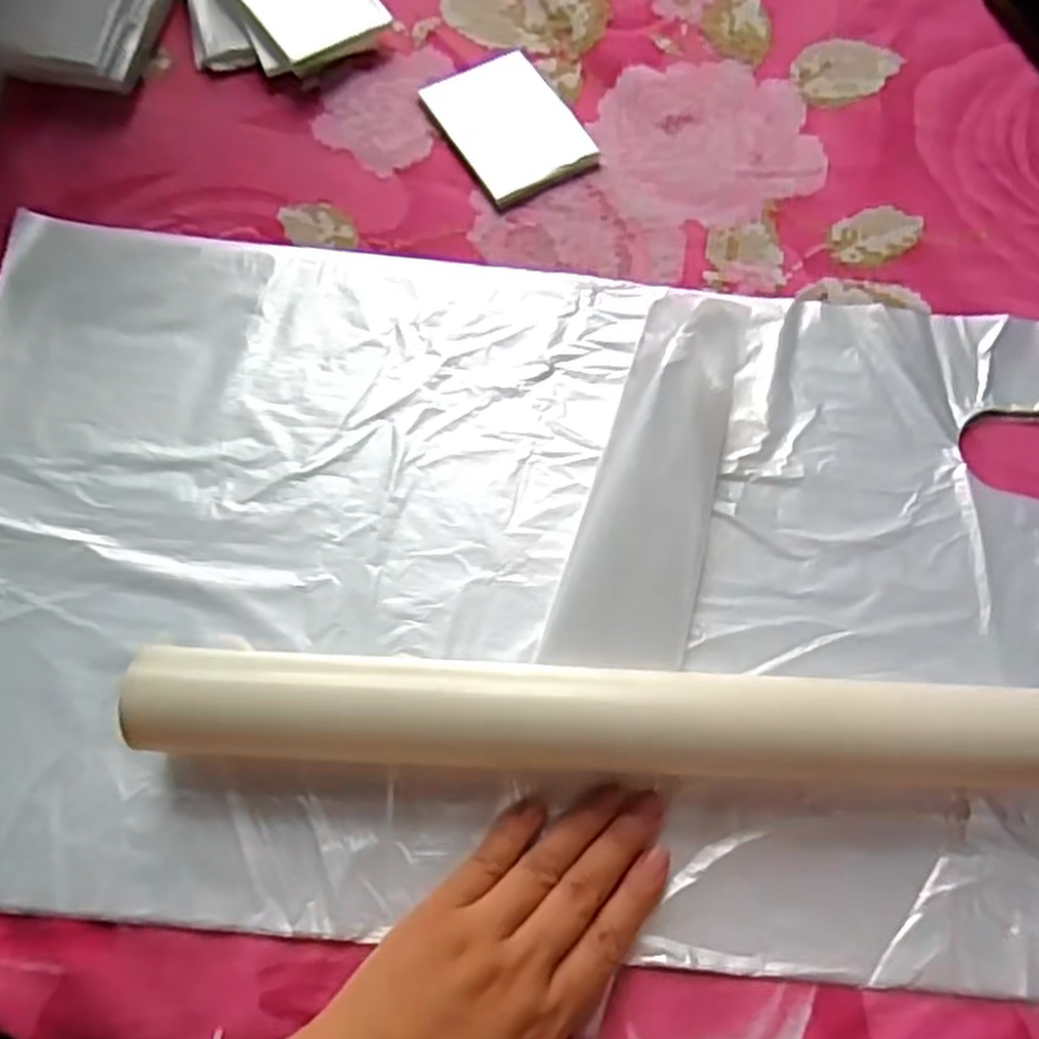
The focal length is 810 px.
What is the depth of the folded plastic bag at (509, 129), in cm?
43.0
